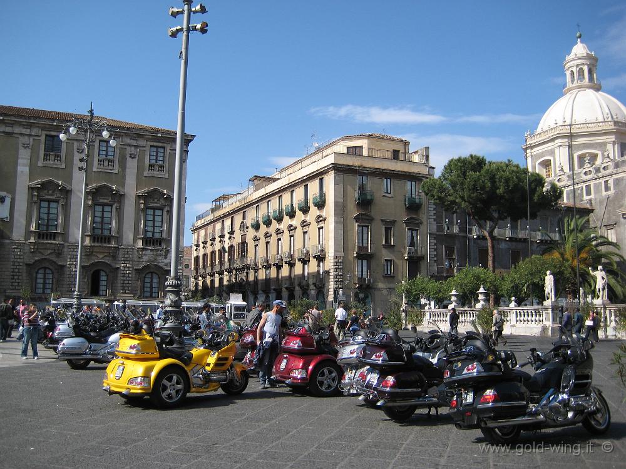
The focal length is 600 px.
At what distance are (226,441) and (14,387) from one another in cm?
611

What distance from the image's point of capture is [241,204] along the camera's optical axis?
59344 millimetres

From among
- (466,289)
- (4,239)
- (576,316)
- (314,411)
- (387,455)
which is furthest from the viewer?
(466,289)

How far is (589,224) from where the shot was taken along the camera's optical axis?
59.6m

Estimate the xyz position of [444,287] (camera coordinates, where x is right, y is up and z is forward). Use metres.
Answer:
(9.32, -3.78, 42.69)

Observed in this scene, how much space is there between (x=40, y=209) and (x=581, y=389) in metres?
34.0

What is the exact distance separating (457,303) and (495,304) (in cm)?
1267

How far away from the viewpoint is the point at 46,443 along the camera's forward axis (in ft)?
21.9

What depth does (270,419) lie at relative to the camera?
821 cm

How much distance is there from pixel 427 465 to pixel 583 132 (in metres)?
71.4

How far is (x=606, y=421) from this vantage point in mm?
6891

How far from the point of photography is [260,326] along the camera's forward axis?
1144 centimetres

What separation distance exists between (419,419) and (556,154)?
226ft

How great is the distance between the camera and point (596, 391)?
695cm

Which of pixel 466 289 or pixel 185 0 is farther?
pixel 466 289

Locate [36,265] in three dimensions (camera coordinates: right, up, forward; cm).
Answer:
(-1582, -177, 3456)

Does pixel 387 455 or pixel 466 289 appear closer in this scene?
pixel 387 455

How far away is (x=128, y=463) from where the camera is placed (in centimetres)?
585

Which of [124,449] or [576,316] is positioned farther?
[576,316]

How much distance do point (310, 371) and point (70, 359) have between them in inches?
283

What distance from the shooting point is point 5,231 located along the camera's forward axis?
34.0 m

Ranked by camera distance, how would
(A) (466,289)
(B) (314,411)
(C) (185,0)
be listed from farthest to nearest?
(A) (466,289)
(C) (185,0)
(B) (314,411)

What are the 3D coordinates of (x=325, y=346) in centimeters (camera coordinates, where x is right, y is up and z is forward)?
(22, -201, 1081)
